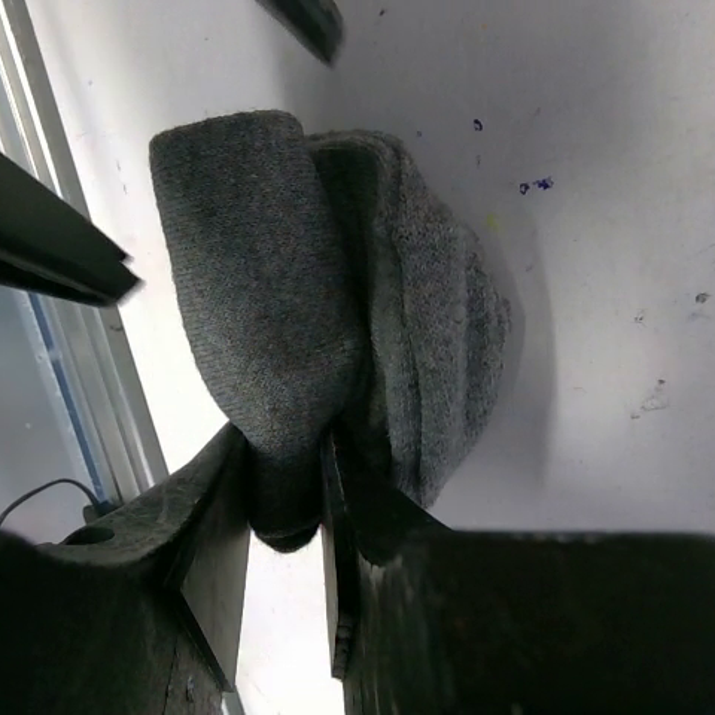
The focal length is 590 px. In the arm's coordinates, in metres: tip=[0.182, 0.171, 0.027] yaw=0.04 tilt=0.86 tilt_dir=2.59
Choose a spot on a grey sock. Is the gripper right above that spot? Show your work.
Grey sock: at (337, 297)
Spot straight below the gripper: (338, 400)
Gap right in the image ≈ 0.020 m
Gap up in the image ≈ 0.040 m
Image right, in the arm's axes = (cos(yaw), sin(yaw)) = (cos(0.04), sin(0.04)) = (0.999, 0.040)
Image up, in the arm's axes = (-sin(yaw), cos(yaw)) = (-0.040, 0.999)
Move = gap right * image right + gap up * image up = 0.020 * (0.999, 0.040) + 0.040 * (-0.040, 0.999) = (0.018, 0.041) m
Target = tip + move = (0.182, 0.171) + (0.018, 0.041) = (0.200, 0.212) m
Distance to move = sqrt(0.018^2 + 0.041^2) = 0.045 m
Lined up (within 0.02 m)? 0.045 >= 0.02, so no
